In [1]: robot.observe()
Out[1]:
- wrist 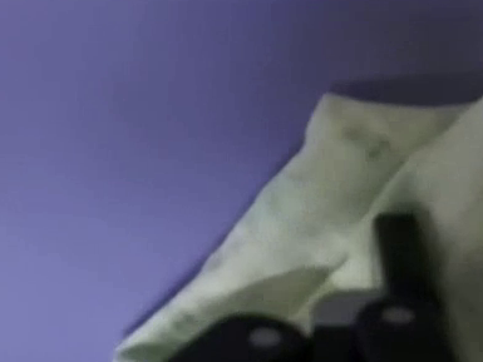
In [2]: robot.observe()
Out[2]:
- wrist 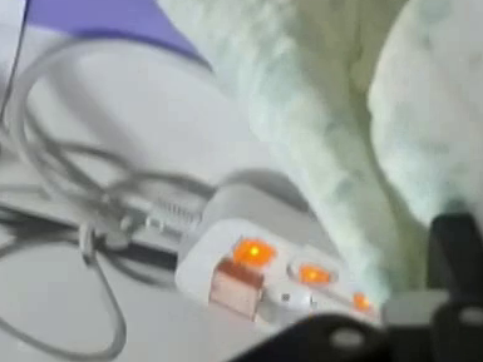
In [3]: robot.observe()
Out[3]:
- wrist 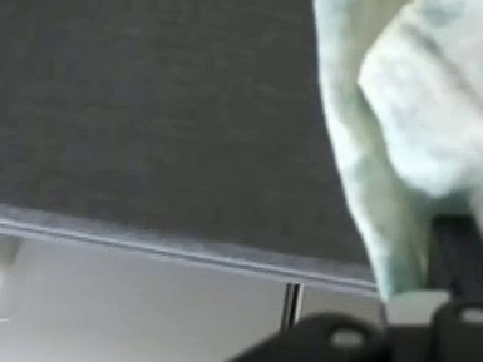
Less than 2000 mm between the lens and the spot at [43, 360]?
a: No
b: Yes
b
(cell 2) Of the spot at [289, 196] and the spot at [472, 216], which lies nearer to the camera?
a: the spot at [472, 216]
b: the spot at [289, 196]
a
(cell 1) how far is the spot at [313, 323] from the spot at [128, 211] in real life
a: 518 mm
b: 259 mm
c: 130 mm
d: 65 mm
d
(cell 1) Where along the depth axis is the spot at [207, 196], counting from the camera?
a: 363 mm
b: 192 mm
b
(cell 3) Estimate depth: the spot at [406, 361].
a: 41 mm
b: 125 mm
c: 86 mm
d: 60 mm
b
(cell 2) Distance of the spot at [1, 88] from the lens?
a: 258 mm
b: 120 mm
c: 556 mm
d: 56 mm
c
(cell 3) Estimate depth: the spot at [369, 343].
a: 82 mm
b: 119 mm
b
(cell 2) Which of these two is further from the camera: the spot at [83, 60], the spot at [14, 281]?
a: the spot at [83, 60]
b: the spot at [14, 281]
b
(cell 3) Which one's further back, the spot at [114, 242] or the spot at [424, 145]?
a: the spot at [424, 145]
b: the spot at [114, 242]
b
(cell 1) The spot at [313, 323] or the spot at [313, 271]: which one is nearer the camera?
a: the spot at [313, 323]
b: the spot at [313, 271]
a
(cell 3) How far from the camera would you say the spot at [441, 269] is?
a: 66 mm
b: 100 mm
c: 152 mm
c
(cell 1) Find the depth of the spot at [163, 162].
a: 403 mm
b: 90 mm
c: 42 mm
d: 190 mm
d
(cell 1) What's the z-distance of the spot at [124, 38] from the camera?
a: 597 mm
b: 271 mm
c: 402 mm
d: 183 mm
d
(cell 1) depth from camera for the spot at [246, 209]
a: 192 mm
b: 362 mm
a
